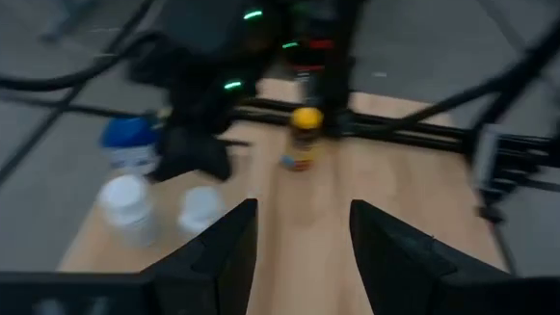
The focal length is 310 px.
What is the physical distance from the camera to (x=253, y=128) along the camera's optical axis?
0.766 metres

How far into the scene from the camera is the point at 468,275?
58 mm

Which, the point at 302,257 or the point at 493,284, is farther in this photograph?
the point at 302,257

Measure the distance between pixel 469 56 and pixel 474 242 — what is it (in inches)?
115.37

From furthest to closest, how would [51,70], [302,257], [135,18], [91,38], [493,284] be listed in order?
[135,18] → [91,38] → [51,70] → [302,257] → [493,284]

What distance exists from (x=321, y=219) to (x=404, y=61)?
2537 millimetres

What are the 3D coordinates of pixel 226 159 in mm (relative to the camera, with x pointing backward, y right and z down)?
(-256, -44, 2)

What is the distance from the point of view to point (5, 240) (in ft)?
4.321

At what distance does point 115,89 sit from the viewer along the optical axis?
204.4cm

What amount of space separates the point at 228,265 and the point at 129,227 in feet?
1.131

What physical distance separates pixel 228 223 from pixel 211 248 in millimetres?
16

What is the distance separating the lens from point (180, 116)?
0.270 meters

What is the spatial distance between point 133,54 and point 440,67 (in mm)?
2994

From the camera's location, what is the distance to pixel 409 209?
2.184ft

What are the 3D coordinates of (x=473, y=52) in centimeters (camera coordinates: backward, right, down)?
(-299.8, 187.2, -101.4)

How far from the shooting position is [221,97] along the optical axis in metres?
0.281

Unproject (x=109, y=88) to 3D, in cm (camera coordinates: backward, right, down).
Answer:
(-204.5, -112.0, -45.5)

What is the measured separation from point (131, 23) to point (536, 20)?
14.507 feet

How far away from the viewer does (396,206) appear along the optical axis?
0.665 metres

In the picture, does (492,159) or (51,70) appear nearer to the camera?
(492,159)

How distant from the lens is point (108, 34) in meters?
2.444

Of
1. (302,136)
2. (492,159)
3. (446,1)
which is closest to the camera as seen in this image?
(302,136)

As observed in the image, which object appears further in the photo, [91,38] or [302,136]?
[91,38]
